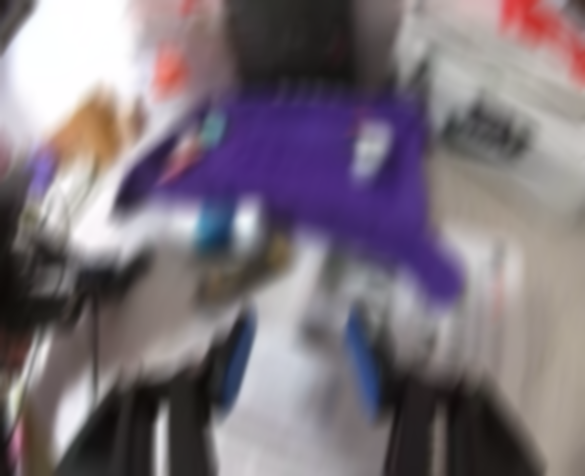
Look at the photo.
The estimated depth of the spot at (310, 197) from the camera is 17 centimeters.
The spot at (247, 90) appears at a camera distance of 39 centimeters.
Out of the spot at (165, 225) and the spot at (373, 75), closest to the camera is the spot at (165, 225).
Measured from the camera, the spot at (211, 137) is 32 centimeters away.
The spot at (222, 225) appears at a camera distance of 17 centimeters.
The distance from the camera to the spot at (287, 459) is 10 centimeters.
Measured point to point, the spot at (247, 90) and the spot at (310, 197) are 34 centimeters apart.
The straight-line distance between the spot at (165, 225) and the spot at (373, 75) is 43 centimeters.
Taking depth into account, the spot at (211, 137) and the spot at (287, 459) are 37 centimeters apart.
